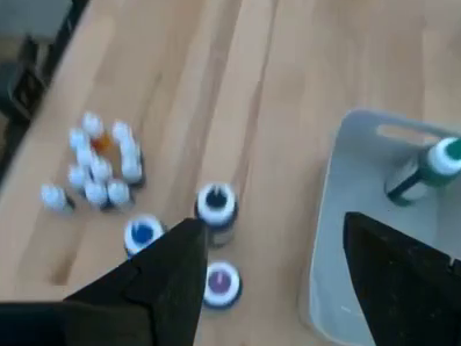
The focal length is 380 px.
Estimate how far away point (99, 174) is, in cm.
33.5
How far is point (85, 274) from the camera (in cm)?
33.8
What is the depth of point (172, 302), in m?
0.070
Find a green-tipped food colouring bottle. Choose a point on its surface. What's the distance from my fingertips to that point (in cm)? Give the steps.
Where the fingertips would meet: at (277, 227), depth ≈ 10.9 cm
Green-tipped food colouring bottle: at (429, 172), depth ≈ 31.4 cm
Forward = object depth - fingertip depth = 31.4 - 10.9 = 20.5 cm
Right of the fingertips ≈ 14.6 cm
Down from the fingertips ≈ -1.1 cm
Straight-line distance = √(forward² + right² + down²) = √(20.5² + 14.6² + (-1.1)²) = 25.2 cm
